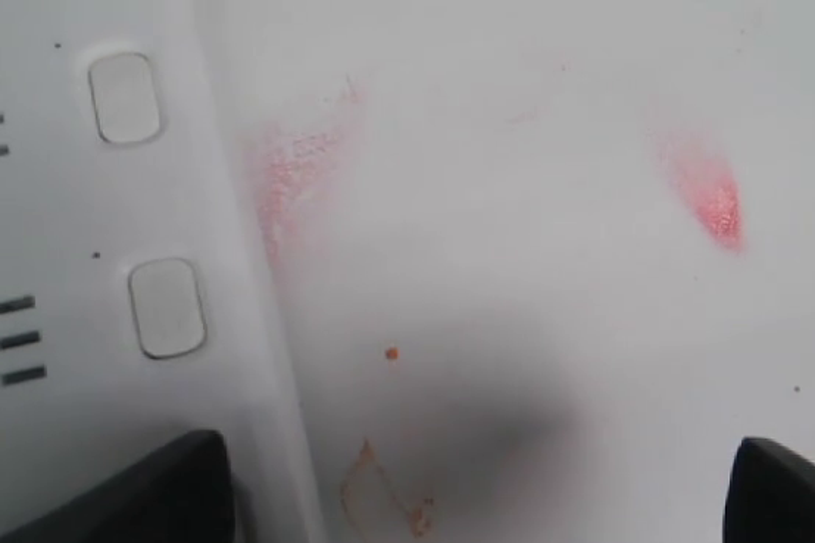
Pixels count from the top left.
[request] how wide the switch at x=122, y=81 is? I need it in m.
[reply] about 0.01 meters
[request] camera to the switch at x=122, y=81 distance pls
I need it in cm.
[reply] about 14 centimeters
